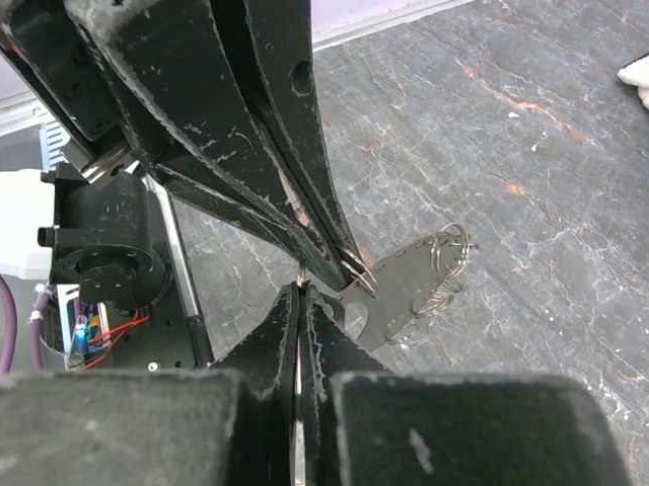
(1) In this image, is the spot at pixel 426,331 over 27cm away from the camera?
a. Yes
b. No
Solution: a. Yes
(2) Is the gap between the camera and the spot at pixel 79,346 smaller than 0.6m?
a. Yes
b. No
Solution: a. Yes
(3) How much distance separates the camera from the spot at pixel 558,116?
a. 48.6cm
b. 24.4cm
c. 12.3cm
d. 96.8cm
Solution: a. 48.6cm
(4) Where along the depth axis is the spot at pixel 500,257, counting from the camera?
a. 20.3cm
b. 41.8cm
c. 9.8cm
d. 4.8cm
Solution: b. 41.8cm
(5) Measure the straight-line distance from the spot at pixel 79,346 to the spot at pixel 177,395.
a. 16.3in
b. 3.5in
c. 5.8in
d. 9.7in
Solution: a. 16.3in
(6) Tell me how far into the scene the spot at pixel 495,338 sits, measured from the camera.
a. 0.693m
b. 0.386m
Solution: b. 0.386m
